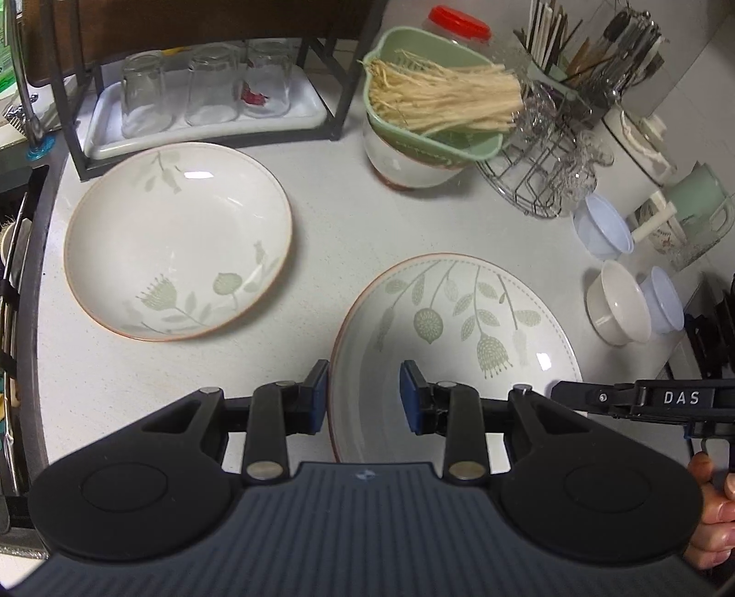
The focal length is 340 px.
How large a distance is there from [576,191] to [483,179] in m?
0.130

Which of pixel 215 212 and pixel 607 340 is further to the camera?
pixel 607 340

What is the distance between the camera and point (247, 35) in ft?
0.894

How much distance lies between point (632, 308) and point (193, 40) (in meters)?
0.620

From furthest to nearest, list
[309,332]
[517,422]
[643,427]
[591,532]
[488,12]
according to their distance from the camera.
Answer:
1. [488,12]
2. [643,427]
3. [309,332]
4. [517,422]
5. [591,532]

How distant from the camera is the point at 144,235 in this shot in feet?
0.780

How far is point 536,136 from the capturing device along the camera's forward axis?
1.363 feet

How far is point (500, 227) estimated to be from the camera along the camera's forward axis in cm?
38.2

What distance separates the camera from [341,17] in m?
0.290

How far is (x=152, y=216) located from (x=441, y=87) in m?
0.276

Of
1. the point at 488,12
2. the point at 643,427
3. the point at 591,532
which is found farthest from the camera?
the point at 488,12

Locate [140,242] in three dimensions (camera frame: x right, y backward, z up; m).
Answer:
(-0.183, -0.234, 0.037)

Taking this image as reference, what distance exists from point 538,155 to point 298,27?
41.3cm

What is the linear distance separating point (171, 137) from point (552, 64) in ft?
1.796

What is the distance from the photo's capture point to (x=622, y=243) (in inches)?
17.36

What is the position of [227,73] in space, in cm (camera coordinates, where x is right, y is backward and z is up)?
(-14.7, -28.9, 22.7)

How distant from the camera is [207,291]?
232mm

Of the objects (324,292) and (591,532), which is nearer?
(591,532)

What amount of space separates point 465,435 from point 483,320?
0.499ft

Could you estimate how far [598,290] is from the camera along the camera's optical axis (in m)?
0.341

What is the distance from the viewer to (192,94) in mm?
293

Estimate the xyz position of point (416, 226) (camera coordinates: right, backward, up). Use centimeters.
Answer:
(4.9, -33.5, 6.1)

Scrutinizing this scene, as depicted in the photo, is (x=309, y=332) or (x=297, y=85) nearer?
(x=309, y=332)
